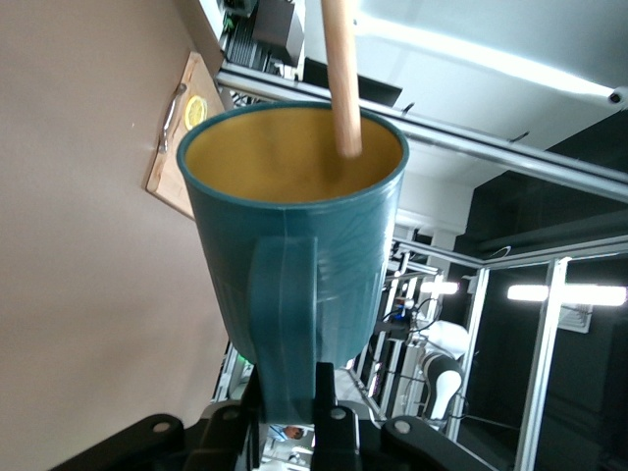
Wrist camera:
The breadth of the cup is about 6.3 centimeters.
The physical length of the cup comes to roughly 10.7 centimeters.
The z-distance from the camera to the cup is 10.0 centimeters.
